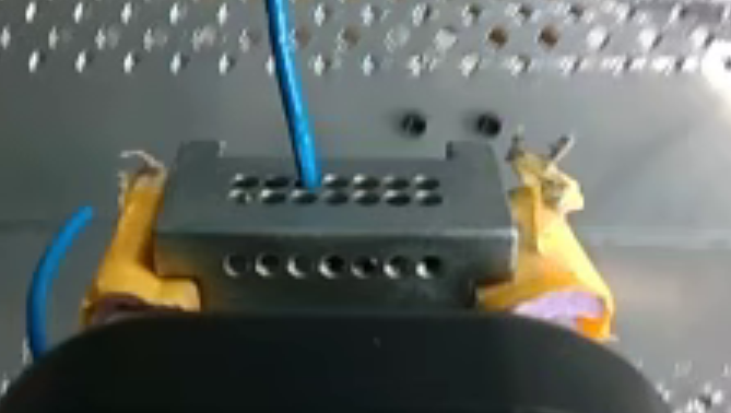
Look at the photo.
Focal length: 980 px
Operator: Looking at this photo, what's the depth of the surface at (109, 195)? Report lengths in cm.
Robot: 41.5
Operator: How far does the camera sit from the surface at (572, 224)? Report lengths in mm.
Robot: 411
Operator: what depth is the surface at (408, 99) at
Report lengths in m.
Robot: 0.402
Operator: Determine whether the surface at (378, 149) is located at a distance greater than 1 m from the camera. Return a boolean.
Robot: false
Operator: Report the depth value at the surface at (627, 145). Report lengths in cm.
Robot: 40.3
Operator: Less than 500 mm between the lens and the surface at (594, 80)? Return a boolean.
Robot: true
